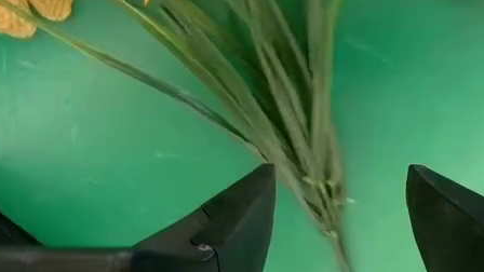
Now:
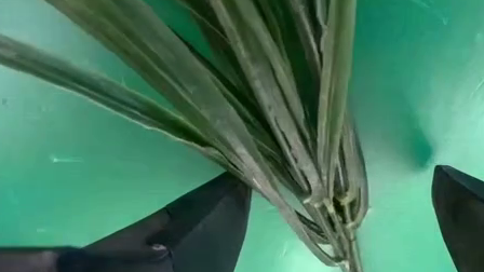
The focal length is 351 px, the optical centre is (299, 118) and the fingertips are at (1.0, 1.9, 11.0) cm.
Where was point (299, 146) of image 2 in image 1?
[302, 140]
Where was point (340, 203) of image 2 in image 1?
[329, 186]
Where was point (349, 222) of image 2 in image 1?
[335, 202]
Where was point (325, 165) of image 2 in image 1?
[321, 158]
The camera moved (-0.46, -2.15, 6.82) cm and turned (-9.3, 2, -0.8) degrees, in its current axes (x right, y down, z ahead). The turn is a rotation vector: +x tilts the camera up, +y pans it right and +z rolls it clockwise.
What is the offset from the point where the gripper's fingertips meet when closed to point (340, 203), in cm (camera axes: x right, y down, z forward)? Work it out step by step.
Same point in image 1: (329, 186)
Lens distortion: small
With the camera's turn undone = (329, 186) rotated by (9.3, -2, 0.8) degrees = (316, 128)
Parallax in y = 128 − 203 = -75 px
Pixels from centre = 128 − 118 = 10 px
Depth = (focal length × move down − pixels from centre × move ahead) / parallax = (351 × (-2.15) − 10 × 6.82) / (-75) = (-754.65 − 68.2) / (-75) = -822.85 / (-75) = 11.0 cm
Right of the camera = (x − centre x) × depth / focal length = (340 − 299) × 11.0 / 351 = 1.3 cm
Down from the camera = (y − centre y) × depth / focal length = (203 − 118) × 11.0 / 351 = 2.7 cm
Offset = (right, down, depth) − fingertips = (1.3, 2.7, 11.0) − (1.0, 1.9, 11.0) = (0.3, 0.8, 0.0) cm
Between the fingers? yes
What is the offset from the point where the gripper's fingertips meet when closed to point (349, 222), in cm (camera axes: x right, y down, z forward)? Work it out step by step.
Same point in image 1: (335, 202)
Lens distortion: small
With the camera's turn undone = (335, 202) rotated by (9.3, -2, 0.8) degrees = (321, 144)
Parallax in y = 144 − 222 = -78 px
Pixels from centre = 144 − 118 = 26 px
Depth = (focal length × move down − pixels from centre × move ahead) / parallax = (351 × (-2.15) − 26 × 6.82) / (-78) = (-754.65 − 177.32) / (-78) = -931.97 / (-78) = 11.9 cm
Right of the camera = (x − centre x) × depth / focal length = (349 − 299) × 11.9 / 351 = 1.7 cm
Down from the camera = (y − centre y) × depth / focal length = (222 − 118) × 11.9 / 351 = 3.5 cm
Offset = (right, down, depth) − fingertips = (1.7, 3.5, 11.9) − (1.0, 1.9, 11.0) = (0.7, 1.6, 0.9) cm
Between the fingers? no
